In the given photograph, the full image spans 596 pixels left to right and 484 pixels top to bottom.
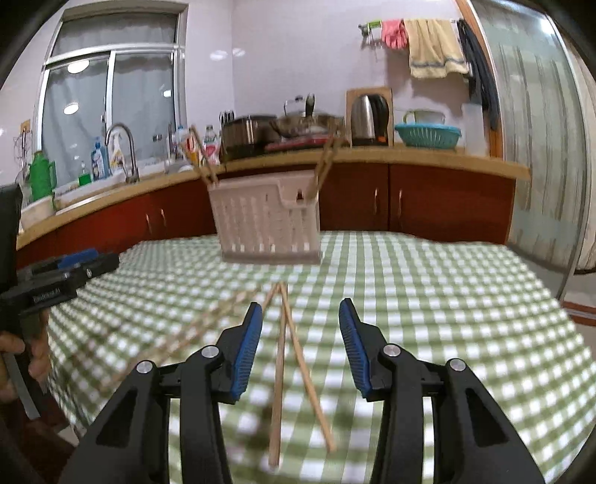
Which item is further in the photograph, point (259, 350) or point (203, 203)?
point (203, 203)

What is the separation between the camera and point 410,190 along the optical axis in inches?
22.08

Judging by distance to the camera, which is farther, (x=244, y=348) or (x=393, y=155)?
(x=393, y=155)

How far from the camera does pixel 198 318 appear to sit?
0.889 ft

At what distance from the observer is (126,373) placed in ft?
0.558

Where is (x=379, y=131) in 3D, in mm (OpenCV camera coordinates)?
(291, -439, 716)

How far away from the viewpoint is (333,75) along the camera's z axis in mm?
1010

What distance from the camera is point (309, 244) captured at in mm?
369

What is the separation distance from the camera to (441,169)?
1.580ft

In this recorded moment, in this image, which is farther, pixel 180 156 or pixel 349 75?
pixel 180 156

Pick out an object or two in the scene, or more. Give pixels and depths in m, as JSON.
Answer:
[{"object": "crossed chopsticks", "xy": [280, 366], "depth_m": 0.192}, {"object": "holder", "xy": [267, 223], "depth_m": 0.359}]

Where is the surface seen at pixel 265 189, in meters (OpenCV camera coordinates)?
(-0.052, -0.093, 0.335)

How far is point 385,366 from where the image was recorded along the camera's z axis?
0.234 feet

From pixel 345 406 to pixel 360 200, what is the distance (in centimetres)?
60.4

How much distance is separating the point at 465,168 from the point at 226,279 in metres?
0.592

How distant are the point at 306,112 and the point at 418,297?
76.8cm

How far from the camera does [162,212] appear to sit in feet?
2.494

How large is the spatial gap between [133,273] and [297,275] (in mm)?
373
